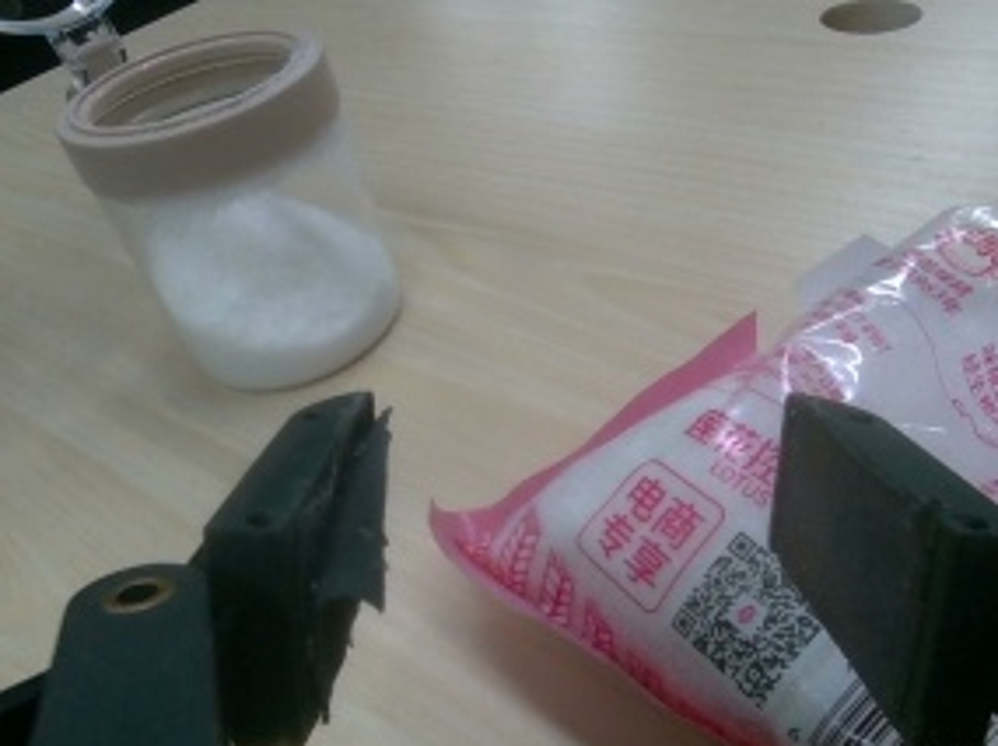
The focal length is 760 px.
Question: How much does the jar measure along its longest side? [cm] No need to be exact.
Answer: 11 cm

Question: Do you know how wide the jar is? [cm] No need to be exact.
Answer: 7 cm

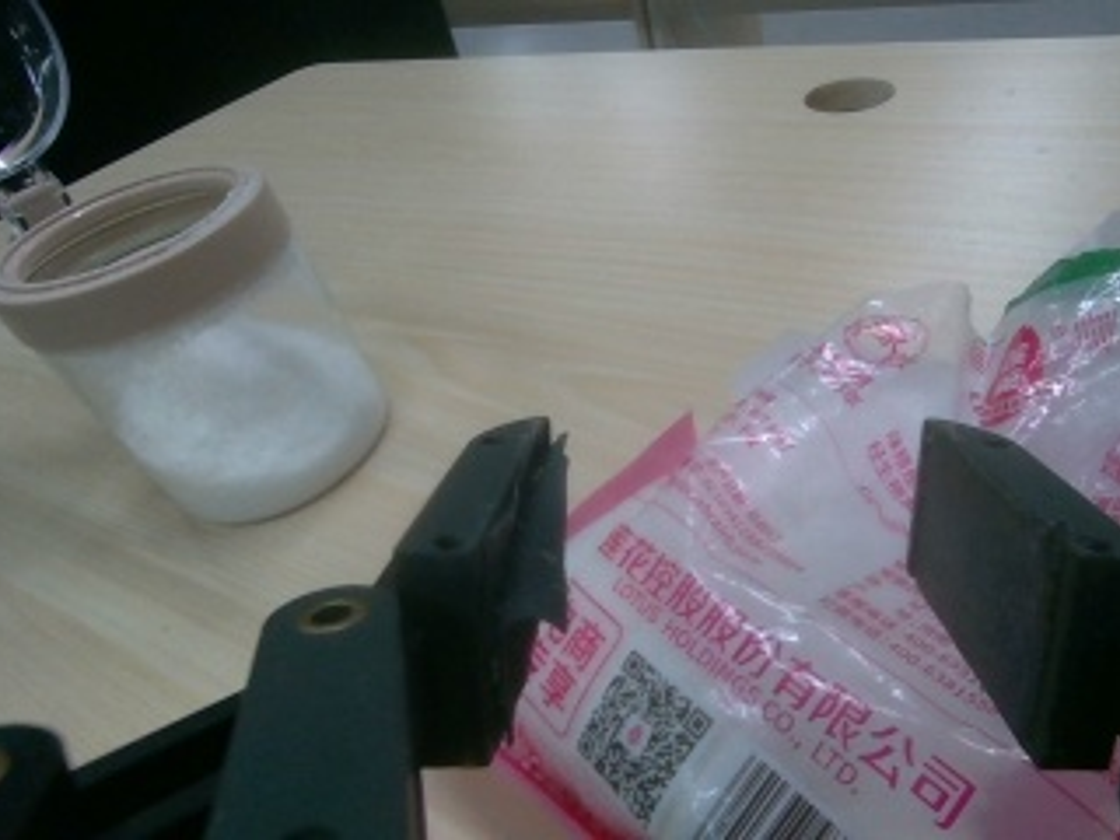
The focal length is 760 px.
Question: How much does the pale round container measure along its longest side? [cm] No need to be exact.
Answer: 11 cm

